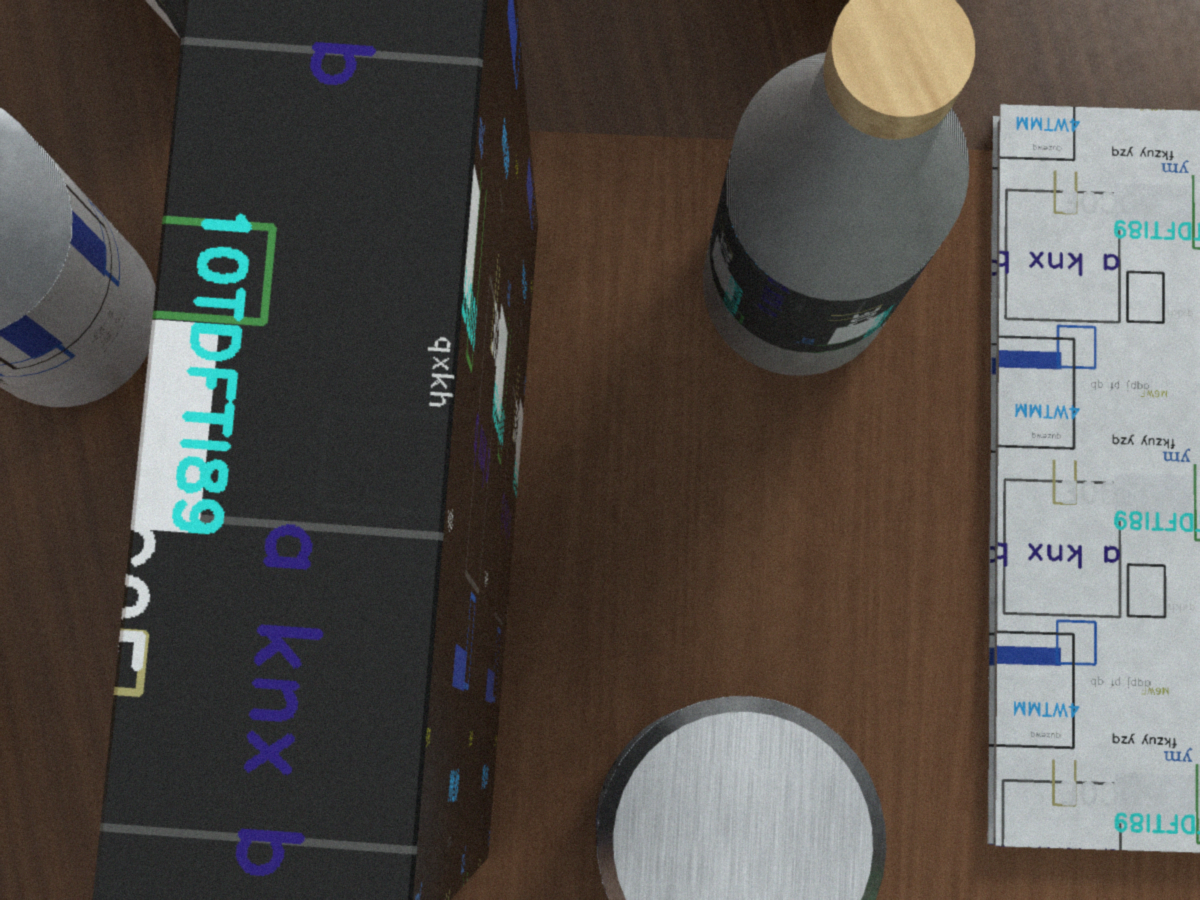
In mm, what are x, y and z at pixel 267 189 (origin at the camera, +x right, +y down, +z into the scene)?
(-59, -46, 384)

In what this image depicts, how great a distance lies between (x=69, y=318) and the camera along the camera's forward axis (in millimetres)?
591

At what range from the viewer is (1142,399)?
66.3 cm

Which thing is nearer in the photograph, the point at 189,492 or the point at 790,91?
the point at 189,492

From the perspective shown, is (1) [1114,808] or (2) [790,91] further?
(1) [1114,808]

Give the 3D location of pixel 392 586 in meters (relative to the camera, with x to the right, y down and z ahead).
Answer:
(-0.036, 0.024, 0.374)

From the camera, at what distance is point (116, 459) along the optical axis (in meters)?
0.674

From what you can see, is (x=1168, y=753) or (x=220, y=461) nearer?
(x=220, y=461)

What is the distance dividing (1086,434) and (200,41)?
358 mm

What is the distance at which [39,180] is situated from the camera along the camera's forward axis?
54.0 cm

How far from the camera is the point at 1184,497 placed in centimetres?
65.9

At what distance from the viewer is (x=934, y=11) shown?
0.453 metres

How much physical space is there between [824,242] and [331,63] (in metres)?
0.174

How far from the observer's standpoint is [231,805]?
0.369 meters

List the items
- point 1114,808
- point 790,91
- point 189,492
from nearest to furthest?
point 189,492 < point 790,91 < point 1114,808

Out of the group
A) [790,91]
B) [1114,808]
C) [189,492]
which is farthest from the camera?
[1114,808]

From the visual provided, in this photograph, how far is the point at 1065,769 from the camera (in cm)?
64.7

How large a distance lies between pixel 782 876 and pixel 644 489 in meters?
0.160

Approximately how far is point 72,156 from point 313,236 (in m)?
0.330

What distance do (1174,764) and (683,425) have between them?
0.180 m

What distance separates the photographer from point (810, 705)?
663 millimetres

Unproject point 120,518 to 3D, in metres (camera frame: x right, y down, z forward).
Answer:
(-0.149, 0.021, 0.671)

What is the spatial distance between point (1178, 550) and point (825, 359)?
0.122 meters
